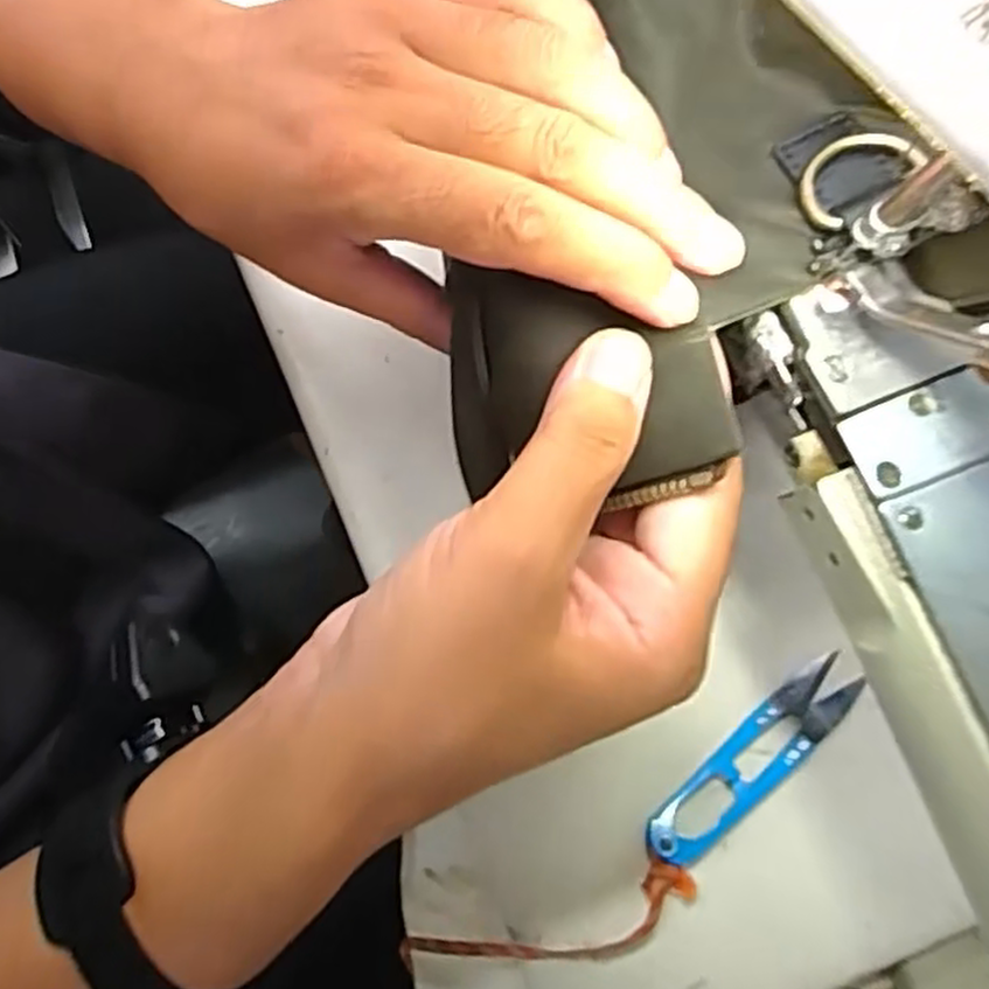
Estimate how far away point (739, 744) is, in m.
0.299
